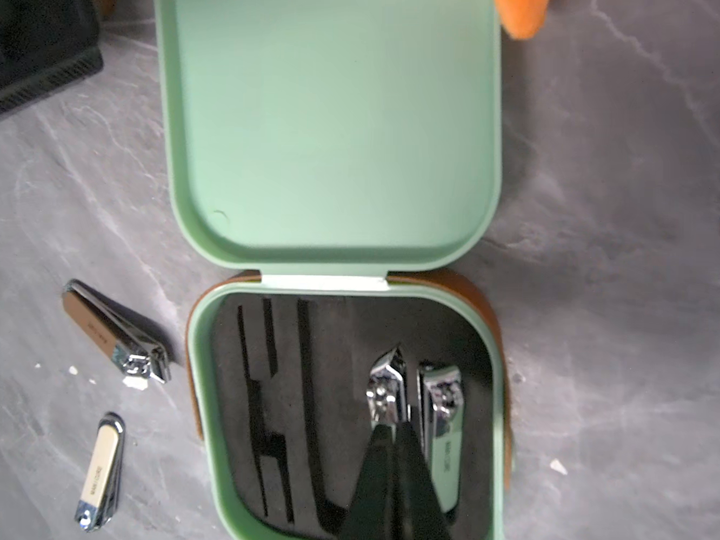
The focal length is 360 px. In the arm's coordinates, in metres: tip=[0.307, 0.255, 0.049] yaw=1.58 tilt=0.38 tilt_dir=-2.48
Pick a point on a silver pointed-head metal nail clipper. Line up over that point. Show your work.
Silver pointed-head metal nail clipper: at (386, 391)
Where the gripper would land: (395, 391)
Offset right in the image ~ -0.003 m
Offset up in the image ~ 0.000 m
Image right, in the arm's axes = (cos(yaw), sin(yaw)) = (cos(1.58), sin(1.58)) = (-0.009, 1.000)
Image up, in the arm's axes = (-sin(yaw), cos(yaw)) = (-1.000, -0.009)
Move = offset right * image right + offset up * image up = -0.003 * (-0.009, 1.000) + 0.000 * (-1.000, -0.009) = (0.000, -0.003) m
New position = tip + move = (0.307, 0.255) + (0.000, -0.003) = (0.307, 0.252) m
Length of the move = sqrt(0.000**2 + (-0.003)**2) = 0.003 m
Lined up already (within 0.02 m)? 0.003 < 0.02, so yes
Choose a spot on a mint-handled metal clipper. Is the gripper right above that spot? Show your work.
Mint-handled metal clipper: at (445, 425)
Where the gripper would land: (395, 391)
Offset right in the image ~ 0.016 m
Offset up in the image ~ -0.009 m
Image right, in the arm's axes = (cos(yaw), sin(yaw)) = (cos(1.58), sin(1.58)) = (-0.009, 1.000)
Image up, in the arm's axes = (-sin(yaw), cos(yaw)) = (-1.000, -0.009)
Move = offset right * image right + offset up * image up = 0.016 * (-0.009, 1.000) + (-0.009) * (-1.000, -0.009) = (0.009, 0.016) m
New position = tip + move = (0.307, 0.255) + (0.009, 0.016) = (0.316, 0.271) m
Length of the move = sqrt(0.009**2 + 0.016**2) = 0.018 m
Lined up (within 0.02 m)? 0.018 < 0.02, so yes
